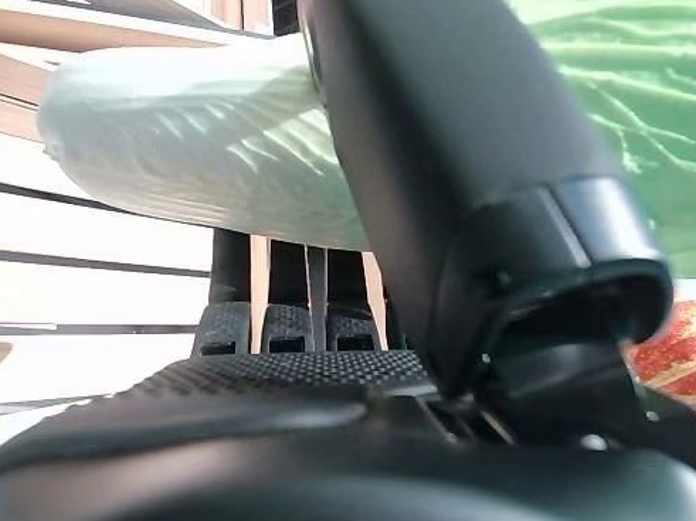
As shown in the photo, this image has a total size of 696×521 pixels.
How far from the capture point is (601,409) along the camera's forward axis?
58mm

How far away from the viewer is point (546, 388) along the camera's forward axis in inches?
2.30

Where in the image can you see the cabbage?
(180, 142)

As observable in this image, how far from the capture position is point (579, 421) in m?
0.059

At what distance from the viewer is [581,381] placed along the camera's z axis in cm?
5.8
